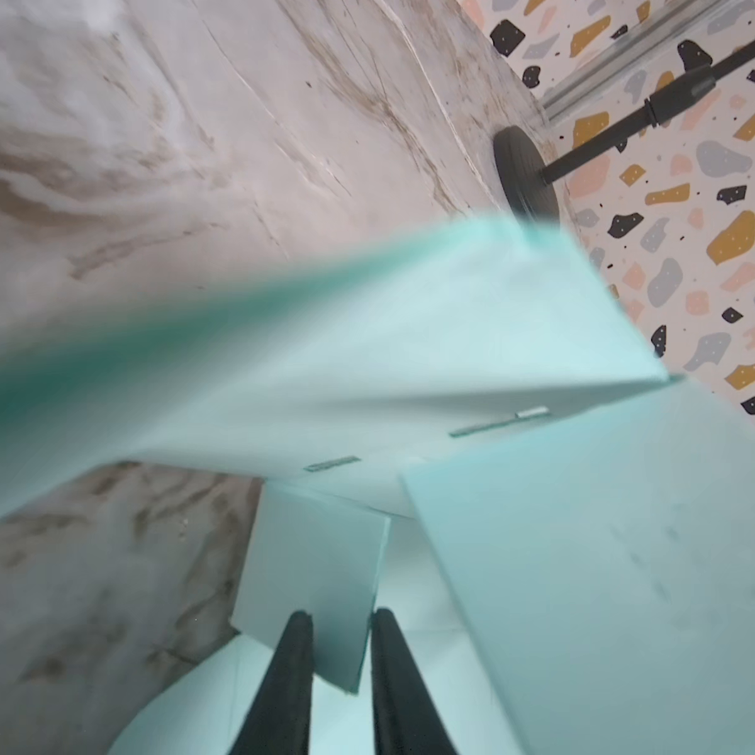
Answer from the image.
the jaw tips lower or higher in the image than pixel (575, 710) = higher
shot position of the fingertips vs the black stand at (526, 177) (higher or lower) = lower
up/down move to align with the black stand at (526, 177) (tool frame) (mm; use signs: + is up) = 81
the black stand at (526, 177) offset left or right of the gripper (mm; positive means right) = 181
